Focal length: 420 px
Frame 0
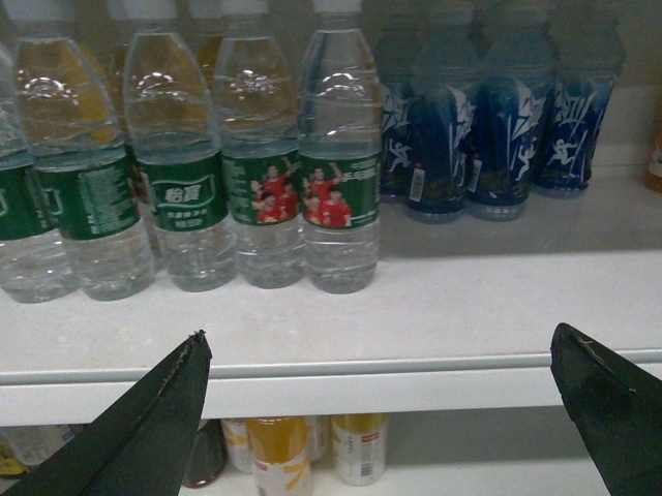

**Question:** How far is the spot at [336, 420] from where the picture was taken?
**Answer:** Roughly 46.5cm.

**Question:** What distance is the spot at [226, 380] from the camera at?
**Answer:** Roughly 28.2cm.

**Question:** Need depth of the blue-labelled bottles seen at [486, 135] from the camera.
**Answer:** Roughly 43.6cm.

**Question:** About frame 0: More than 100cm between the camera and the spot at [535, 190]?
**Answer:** Nope.

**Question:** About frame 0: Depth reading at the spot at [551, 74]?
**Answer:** Roughly 41.2cm.

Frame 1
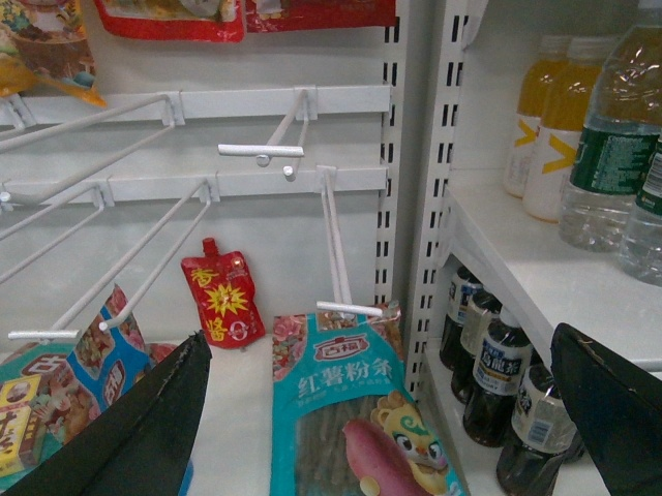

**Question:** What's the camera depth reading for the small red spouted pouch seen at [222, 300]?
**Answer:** Roughly 60.8cm.

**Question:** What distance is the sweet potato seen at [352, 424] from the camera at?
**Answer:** Roughly 46.1cm.

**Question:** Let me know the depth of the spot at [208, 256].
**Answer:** Roughly 57.9cm.

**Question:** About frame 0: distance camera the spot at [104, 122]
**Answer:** Roughly 29.3cm.

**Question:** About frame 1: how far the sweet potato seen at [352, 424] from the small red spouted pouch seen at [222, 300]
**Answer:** Roughly 26.6cm.

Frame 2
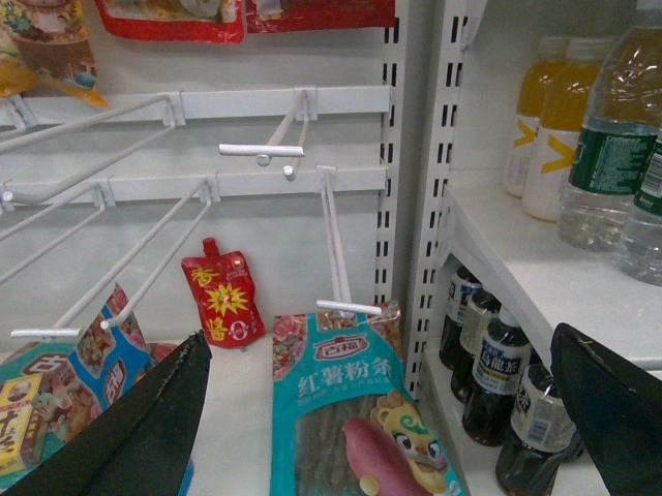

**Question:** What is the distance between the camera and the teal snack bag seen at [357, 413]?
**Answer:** Roughly 47.4cm.

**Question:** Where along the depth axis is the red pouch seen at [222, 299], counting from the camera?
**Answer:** Roughly 60.9cm.

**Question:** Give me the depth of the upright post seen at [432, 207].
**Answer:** Roughly 59.3cm.

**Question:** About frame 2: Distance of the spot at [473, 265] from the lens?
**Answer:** Roughly 47.0cm.

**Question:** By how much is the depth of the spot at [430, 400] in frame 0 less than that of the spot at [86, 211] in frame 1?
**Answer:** 24.2cm.

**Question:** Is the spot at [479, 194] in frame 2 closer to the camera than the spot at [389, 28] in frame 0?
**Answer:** Nope.

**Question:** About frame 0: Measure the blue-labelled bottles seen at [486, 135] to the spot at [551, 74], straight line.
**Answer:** Roughly 8.3cm.

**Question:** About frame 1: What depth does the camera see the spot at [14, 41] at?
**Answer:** Roughly 38.4cm.

